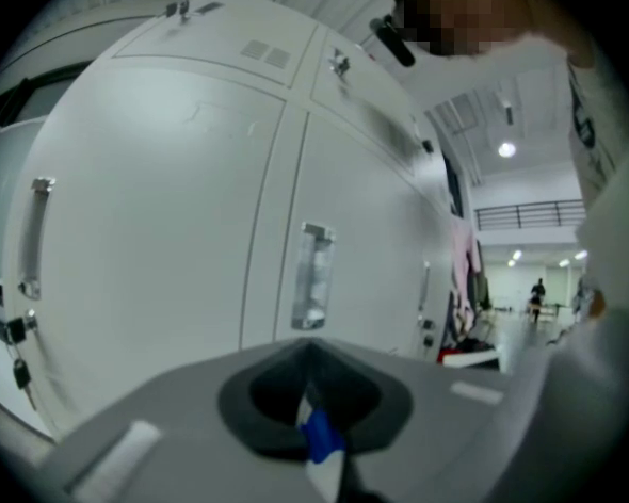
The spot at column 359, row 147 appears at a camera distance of 214 mm.
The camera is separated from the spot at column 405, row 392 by 38 mm.
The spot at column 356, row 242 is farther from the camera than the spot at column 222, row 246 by 80 mm.
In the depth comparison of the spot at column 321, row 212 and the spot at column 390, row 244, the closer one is the spot at column 321, row 212.
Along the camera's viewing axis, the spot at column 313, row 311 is 160 mm out.
